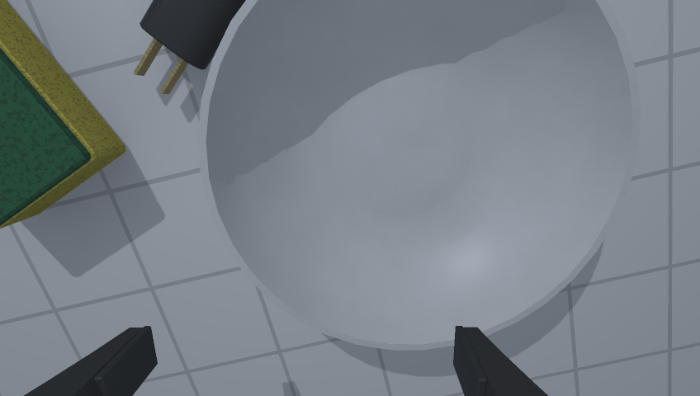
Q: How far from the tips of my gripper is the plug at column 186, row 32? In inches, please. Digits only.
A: 5.0
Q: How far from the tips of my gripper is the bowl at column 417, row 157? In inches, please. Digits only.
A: 3.9
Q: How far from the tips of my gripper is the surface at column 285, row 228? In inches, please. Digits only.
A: 2.3
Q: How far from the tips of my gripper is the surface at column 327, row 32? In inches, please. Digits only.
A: 4.7
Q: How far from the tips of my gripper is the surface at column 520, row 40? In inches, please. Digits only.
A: 5.7
